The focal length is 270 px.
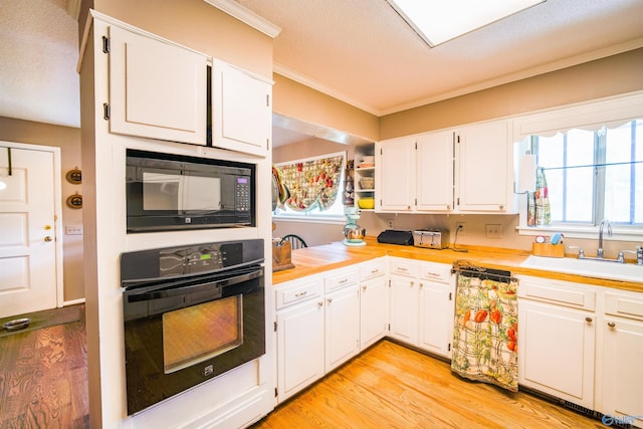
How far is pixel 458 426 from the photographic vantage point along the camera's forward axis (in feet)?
5.67

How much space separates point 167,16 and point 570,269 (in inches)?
117

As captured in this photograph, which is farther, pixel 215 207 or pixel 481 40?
pixel 481 40

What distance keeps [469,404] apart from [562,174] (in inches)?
82.1

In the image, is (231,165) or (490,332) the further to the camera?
(490,332)

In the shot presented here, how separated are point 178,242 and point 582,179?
313cm

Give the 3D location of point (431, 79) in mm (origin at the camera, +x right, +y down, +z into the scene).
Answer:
(1004, -1229, 2508)

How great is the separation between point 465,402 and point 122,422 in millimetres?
2065

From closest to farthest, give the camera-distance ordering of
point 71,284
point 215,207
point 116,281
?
point 116,281 < point 215,207 < point 71,284

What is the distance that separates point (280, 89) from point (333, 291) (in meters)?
1.68

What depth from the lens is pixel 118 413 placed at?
1183mm

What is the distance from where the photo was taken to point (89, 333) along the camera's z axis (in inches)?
56.8

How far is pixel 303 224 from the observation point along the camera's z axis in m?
4.86

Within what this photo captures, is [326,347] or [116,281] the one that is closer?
[116,281]

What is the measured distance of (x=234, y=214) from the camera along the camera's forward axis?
5.13 ft

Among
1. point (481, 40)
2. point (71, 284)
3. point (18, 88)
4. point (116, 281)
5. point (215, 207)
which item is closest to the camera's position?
point (116, 281)

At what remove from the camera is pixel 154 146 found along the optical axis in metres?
1.27

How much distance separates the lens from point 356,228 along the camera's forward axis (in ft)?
10.2

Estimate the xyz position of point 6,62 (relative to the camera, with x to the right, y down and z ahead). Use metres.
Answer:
(-2.42, -1.17, 2.11)

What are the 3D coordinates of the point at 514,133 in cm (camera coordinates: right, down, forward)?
(167, -70, 237)

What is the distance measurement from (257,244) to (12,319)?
12.9 feet

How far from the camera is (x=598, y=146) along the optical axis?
7.46ft

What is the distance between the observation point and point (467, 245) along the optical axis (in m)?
2.84
